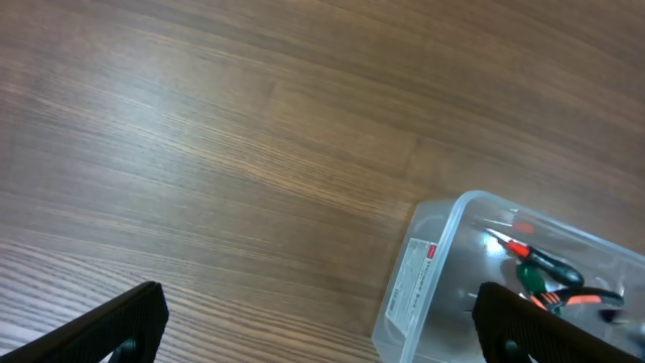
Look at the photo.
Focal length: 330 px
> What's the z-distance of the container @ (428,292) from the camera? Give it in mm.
250mm
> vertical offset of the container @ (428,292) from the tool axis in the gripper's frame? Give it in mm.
114mm down
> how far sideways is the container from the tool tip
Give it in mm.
82mm right
